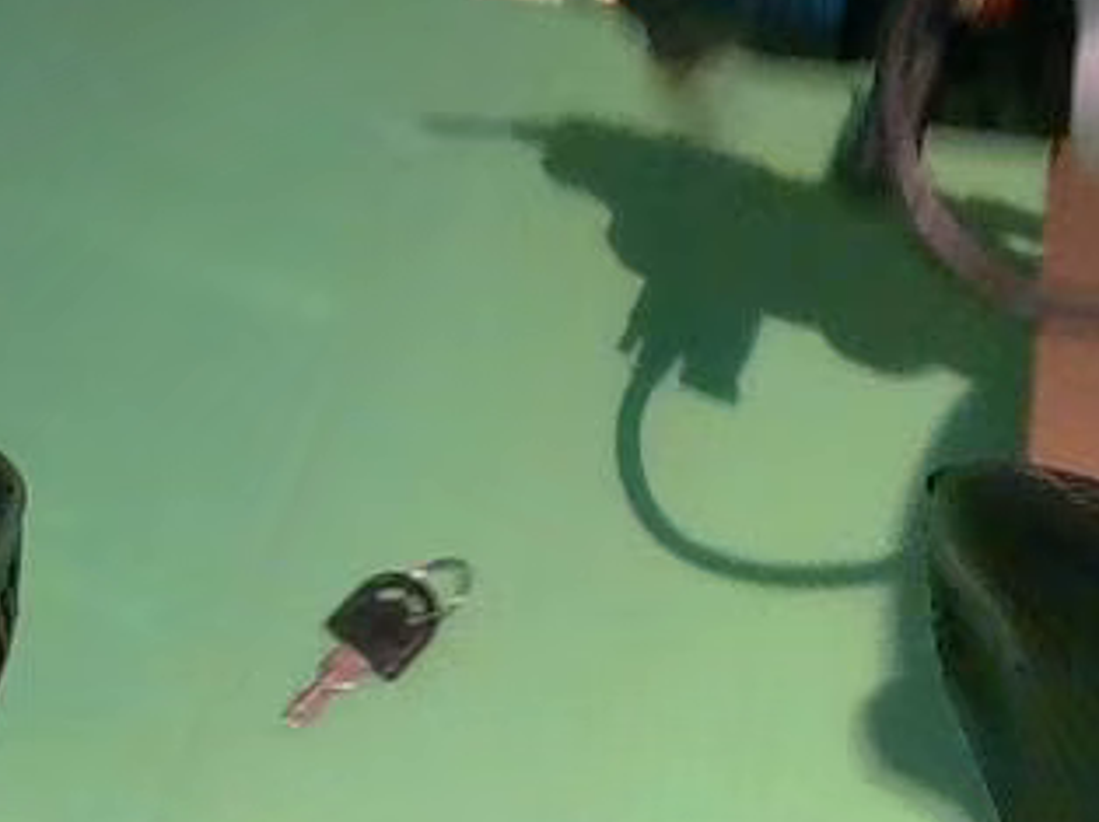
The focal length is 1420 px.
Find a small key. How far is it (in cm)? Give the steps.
Location: (386, 620)
Edges: (297, 725), (438, 560)
Size in the image = √((438 − 297)² + (725 − 560)²) = 217 px
True size ≈ 5.0 cm
Distance = focal length × true size ÷ size in the image = 1420 × 5.0 ÷ 217 = 32.7 cm
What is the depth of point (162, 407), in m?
0.357
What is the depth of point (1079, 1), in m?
0.227
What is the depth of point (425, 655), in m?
0.315
